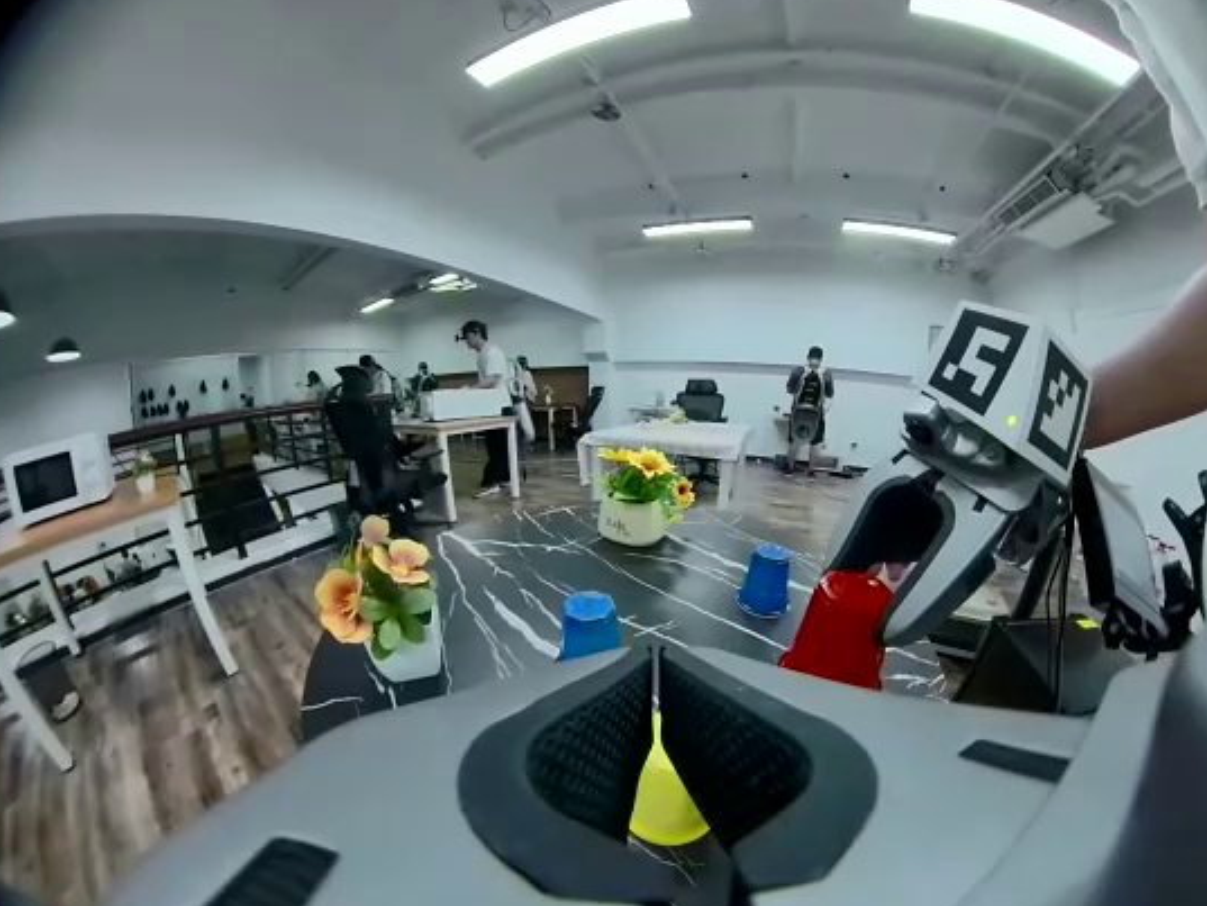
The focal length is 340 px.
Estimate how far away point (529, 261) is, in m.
3.49
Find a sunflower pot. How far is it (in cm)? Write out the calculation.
Position in the image: (623, 522)
Edges: (598, 517), (665, 526)
Span in the image = √((665 − 598)² + (526 − 517)²) = 68 px
True span ≈ 12.4 cm
Depth = focal length × true span ÷ span in the image = 340 × 12.4 ÷ 68 = 62.0 cm
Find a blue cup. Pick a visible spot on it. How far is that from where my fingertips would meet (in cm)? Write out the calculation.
Where the fingertips would meet: pixel (675, 639), depth ≈ 11.0 cm
Blue cup: pixel (590, 614), depth ≈ 29.0 cm
Forward = object depth − fingertip depth = 29.0 − 11.0 = 18.0 cm
Right of the fingertips ≈ -6.3 cm
Down from the fingertips ≈ 6.4 cm
Straight-line distance = √(forward² + right² + down²) = √(18.0² + (-6.3)² + 6.4²) = 20.1 cm
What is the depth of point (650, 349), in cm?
514.6
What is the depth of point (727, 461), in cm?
167.7
